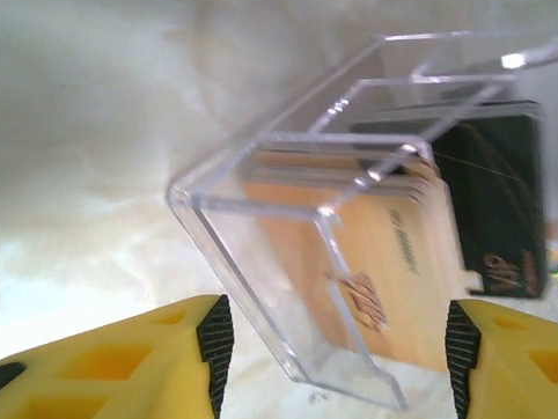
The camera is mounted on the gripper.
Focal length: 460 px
**Question:** If the wrist camera were aimed at the tan card at 402,264, which way should it pan to aim at the black card at 494,206, right or left?
**Answer:** right

**Question:** Which side of the black card at 494,206 needs a block so the tan card at 402,264 can't slide sideways into it, left or right, from the camera's view?
**Answer:** left

